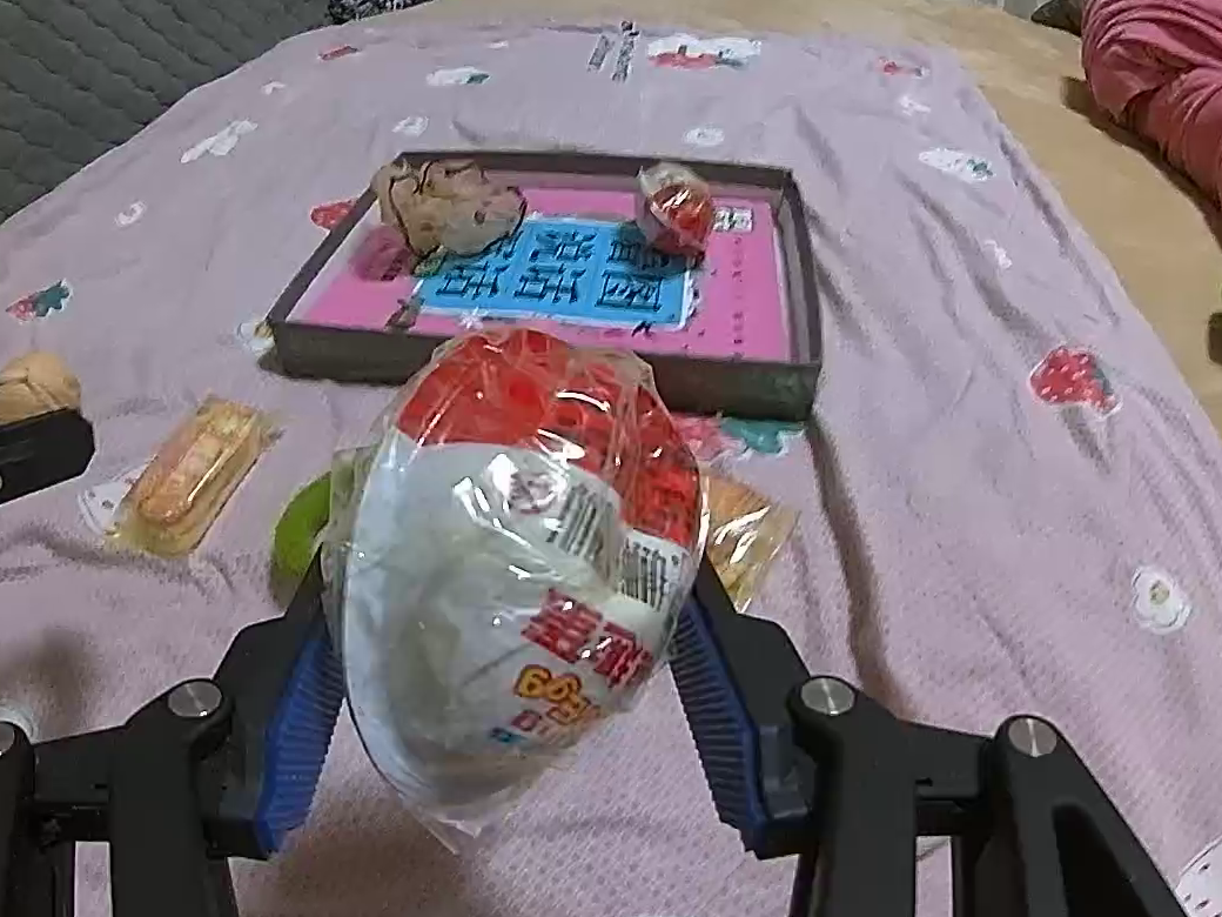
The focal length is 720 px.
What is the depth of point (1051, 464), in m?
0.282
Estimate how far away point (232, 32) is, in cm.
100.3
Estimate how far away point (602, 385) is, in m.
0.107
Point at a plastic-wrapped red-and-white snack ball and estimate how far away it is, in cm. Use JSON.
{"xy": [517, 528], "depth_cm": 8.8}
